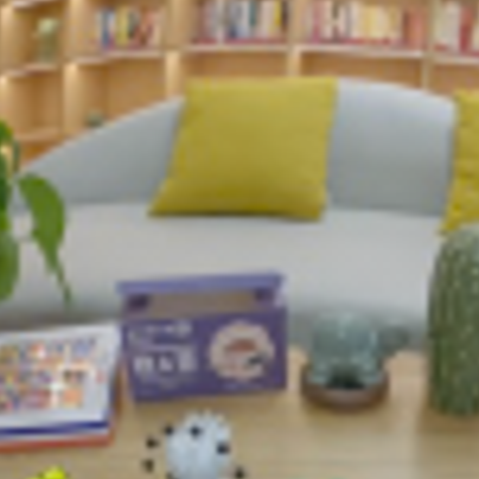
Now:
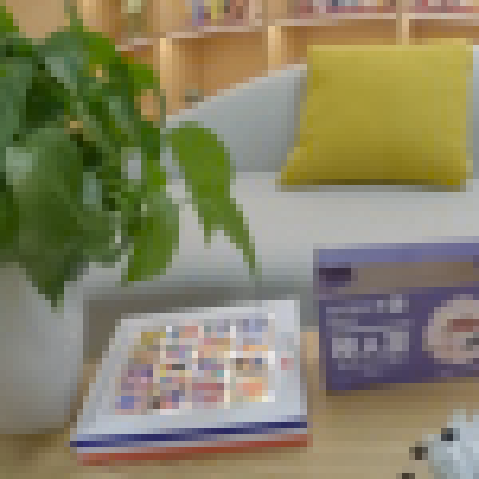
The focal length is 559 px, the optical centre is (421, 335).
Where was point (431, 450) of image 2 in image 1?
[160, 442]
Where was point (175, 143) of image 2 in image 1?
[24, 190]
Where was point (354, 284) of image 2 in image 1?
[149, 310]
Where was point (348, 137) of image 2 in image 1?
[213, 170]
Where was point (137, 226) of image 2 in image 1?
out of view
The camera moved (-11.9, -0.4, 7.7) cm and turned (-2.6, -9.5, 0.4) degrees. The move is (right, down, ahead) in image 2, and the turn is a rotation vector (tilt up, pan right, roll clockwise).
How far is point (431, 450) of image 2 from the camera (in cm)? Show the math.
In image 1: (160, 442)
Lens distortion: too large to triangulate
Depth by eye: about 28.8 cm
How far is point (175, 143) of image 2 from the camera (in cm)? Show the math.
In image 1: (24, 190)
Lens distortion: too large to triangulate
Depth by eye: about 42.3 cm
